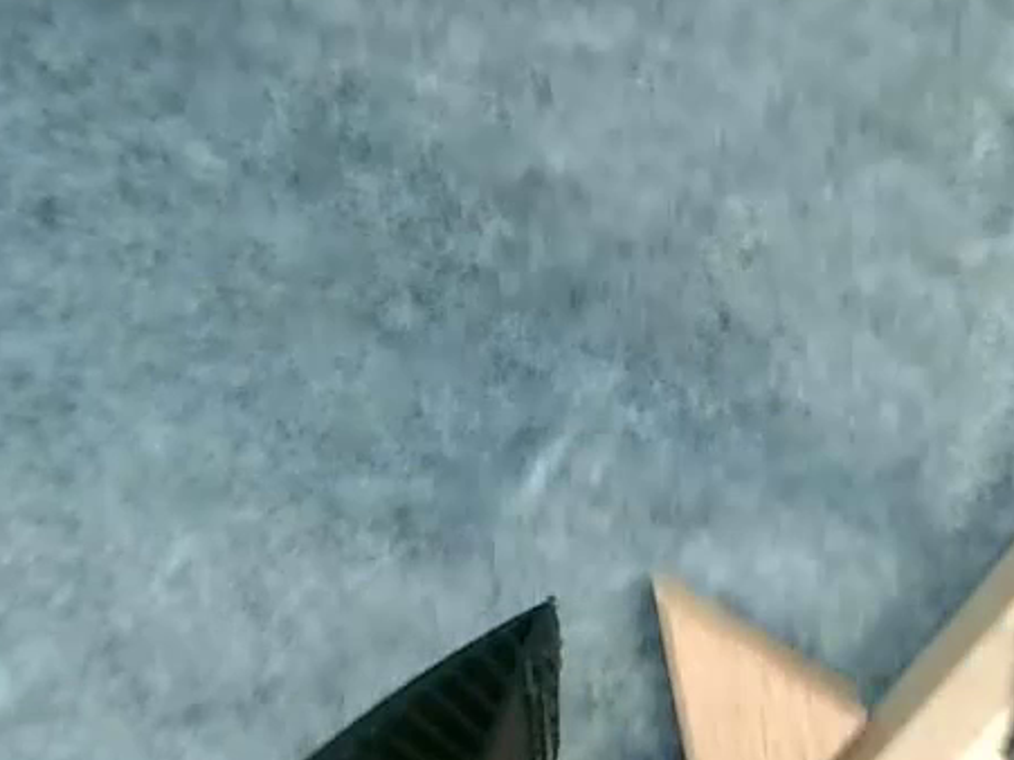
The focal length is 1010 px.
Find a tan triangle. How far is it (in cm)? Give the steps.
Location: (749, 716)
Edges: (680, 733), (857, 700)
Apparent size = √((857 − 680)² + (733 − 700)²) = 180 px
Actual size ≈ 2.4 cm
Distance = focal length × actual size ÷ apparent size = 1010 × 2.4 ÷ 180 = 13.5 cm
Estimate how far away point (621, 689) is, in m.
0.142
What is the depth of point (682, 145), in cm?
11.7
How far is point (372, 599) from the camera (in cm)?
13.9
